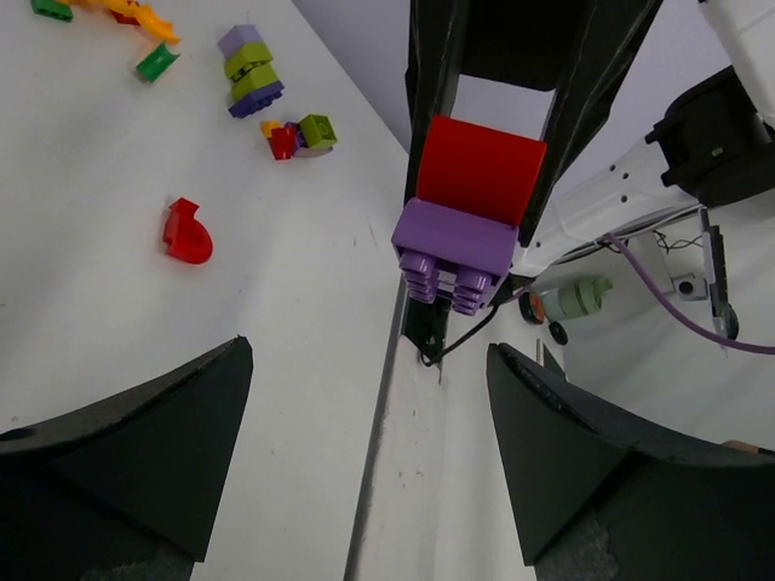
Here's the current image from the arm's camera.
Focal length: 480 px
If I want to set a napkin beside the small purple plastic brick at (240, 35) on the side away from the small purple lego at (455, 253), which side of the small purple plastic brick at (240, 35) is that in the image, right or left?
Answer:
left
Which has fewer pixel columns between it and the image's left edge: the small purple lego at (455, 253) or the small purple plastic brick at (240, 35)?
Answer:
the small purple plastic brick
Does the small purple lego at (455, 253) fail to be farther from the lens than the small purple plastic brick at (240, 35)?
Answer:
yes
